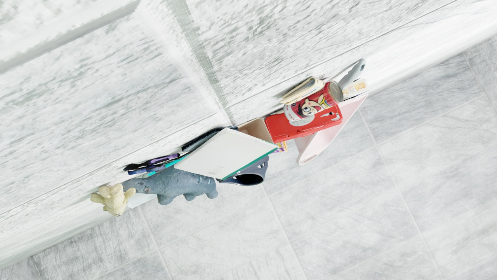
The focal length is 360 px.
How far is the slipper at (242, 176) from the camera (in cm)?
108.2
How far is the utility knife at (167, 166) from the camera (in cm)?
94.0
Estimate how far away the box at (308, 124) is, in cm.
96.0
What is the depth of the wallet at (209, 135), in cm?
80.1
